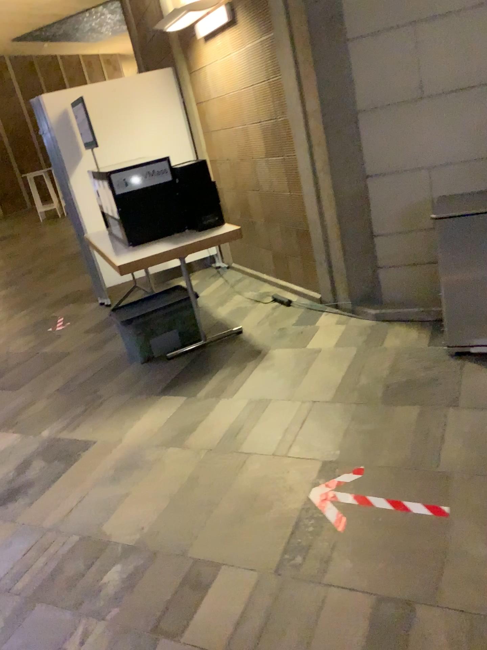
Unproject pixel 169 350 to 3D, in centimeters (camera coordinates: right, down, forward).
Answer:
(-50, 23, 373)

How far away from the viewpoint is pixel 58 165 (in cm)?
496

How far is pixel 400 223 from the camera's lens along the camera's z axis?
345 cm

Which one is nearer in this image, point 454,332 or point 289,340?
point 454,332

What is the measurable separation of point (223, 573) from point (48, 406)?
2.00 metres

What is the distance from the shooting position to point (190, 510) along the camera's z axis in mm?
2172

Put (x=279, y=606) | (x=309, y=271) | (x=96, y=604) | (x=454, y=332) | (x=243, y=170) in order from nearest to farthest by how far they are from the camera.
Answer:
1. (x=279, y=606)
2. (x=96, y=604)
3. (x=454, y=332)
4. (x=309, y=271)
5. (x=243, y=170)

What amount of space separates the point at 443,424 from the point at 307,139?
1942 mm

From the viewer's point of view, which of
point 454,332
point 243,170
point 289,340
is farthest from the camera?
point 243,170

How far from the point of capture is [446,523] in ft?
5.97

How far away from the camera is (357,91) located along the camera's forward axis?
3240 millimetres

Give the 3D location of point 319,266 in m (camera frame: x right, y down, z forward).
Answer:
(0.53, -0.35, 3.68)

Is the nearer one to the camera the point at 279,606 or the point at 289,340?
the point at 279,606

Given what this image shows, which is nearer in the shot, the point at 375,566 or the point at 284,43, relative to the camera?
the point at 375,566

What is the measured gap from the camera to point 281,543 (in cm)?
190

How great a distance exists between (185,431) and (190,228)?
1.53 metres

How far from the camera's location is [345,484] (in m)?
2.11

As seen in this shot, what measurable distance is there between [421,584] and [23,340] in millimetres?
4098

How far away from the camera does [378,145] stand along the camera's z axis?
3.32 metres

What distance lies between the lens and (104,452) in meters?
2.74

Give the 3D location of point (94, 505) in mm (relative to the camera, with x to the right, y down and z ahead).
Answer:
(-648, 817, 2344)

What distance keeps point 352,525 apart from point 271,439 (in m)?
0.69

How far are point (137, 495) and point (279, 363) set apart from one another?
48.9 inches
